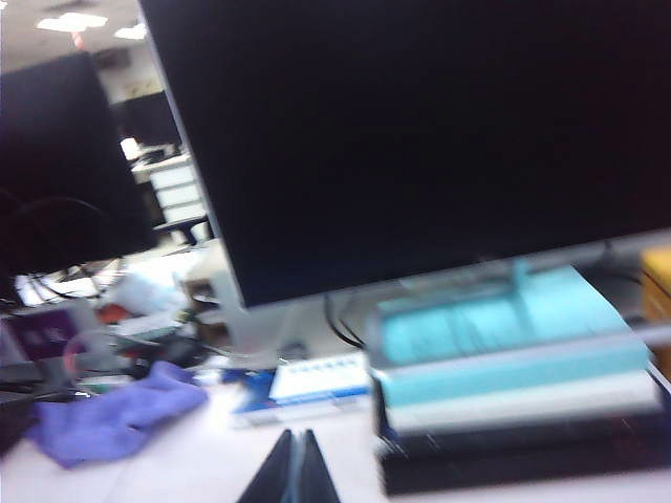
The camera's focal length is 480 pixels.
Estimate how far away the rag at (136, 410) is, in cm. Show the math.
Real size ~ 23.2 cm
Endpoints: (37, 446), (201, 388)
Size in pixels = sqrt((201 - 37)**2 + (446 - 388)**2) = 174 px
Distance = focal length * real size / size in pixels = 480 * 23.2 / 174 = 64.0 cm
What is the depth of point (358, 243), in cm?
48.6
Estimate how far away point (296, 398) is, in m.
0.61
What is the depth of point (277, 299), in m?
0.51
